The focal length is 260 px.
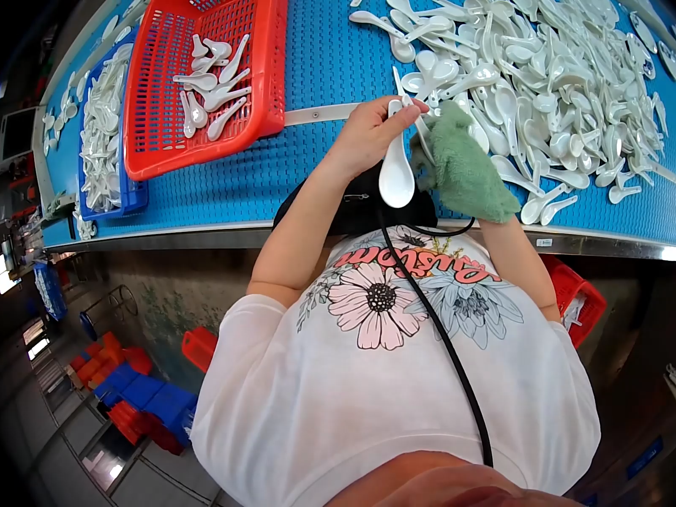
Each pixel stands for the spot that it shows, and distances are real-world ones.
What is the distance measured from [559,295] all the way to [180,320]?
2.54m

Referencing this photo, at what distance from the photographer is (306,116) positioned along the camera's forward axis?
0.45m

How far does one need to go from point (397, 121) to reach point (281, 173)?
311 mm

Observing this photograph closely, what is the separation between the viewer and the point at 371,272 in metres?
0.25

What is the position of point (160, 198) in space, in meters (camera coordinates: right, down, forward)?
(-0.498, -0.156, 0.590)

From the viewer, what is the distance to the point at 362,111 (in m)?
0.24

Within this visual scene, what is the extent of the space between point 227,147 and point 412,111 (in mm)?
248

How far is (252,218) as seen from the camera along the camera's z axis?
1.780ft

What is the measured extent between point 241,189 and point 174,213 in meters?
0.24

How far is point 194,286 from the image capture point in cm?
183.3

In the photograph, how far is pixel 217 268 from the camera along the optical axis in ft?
5.95

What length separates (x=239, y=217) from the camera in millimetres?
549

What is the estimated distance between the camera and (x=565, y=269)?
79.7 centimetres

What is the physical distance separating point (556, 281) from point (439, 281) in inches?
36.22

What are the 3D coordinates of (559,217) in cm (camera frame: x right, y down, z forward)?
(45.7, -8.1, 39.0)

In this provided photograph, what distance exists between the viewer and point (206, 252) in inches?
69.61

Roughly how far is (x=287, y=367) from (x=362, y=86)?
1.527 feet

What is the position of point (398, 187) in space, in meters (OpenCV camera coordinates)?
(0.070, -0.078, 0.293)
